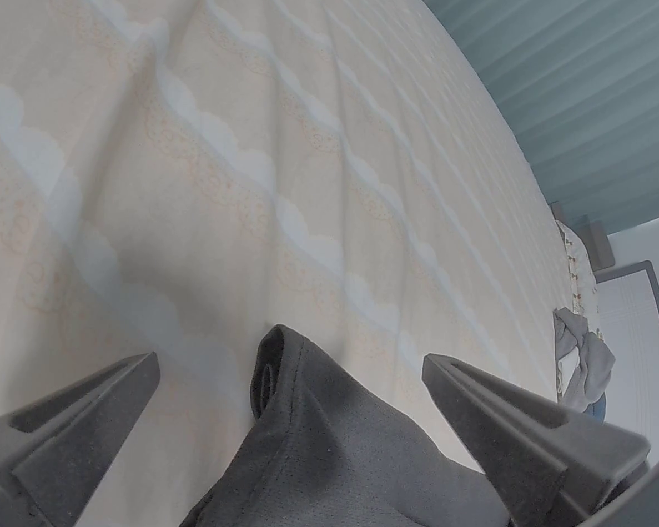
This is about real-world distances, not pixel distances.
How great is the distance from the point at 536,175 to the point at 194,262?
184.1 cm

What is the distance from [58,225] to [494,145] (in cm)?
72.2

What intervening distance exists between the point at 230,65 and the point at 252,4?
0.274 ft

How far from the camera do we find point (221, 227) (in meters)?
0.11

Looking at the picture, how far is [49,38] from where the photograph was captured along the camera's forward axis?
0.211 ft

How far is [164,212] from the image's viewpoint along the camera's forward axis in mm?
96

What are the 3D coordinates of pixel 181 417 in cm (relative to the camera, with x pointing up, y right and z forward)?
(-5.6, -4.9, 8.7)

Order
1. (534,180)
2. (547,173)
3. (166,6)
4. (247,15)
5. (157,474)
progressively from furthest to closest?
(547,173) → (534,180) → (247,15) → (166,6) → (157,474)

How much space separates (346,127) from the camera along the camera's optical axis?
0.19 m

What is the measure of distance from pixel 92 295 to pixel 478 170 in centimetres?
46.3

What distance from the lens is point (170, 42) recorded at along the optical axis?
0.10 meters

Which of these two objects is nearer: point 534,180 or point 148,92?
point 148,92

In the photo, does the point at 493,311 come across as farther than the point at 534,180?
No

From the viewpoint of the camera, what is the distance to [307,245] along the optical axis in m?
0.14

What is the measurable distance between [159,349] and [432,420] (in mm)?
181

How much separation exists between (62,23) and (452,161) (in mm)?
370

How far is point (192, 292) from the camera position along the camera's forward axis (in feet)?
0.33

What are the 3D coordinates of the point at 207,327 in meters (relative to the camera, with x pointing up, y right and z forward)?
(-0.025, -0.044, 0.101)

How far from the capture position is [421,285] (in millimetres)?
206

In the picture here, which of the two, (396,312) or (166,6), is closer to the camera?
(166,6)

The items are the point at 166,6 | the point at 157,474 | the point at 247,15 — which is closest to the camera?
the point at 157,474

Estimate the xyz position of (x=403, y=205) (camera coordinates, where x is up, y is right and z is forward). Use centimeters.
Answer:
(4.3, 5.6, 21.4)

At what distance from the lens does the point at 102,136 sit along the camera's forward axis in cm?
7.8
